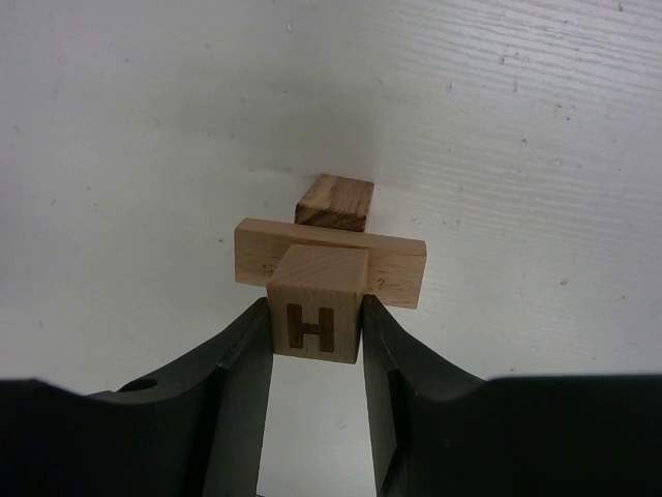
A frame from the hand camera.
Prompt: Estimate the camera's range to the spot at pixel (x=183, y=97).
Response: 21.4 cm

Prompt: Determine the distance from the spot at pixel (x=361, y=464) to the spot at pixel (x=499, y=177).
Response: 22.4 cm

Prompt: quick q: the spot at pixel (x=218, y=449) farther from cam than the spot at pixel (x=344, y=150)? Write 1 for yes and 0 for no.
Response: 0

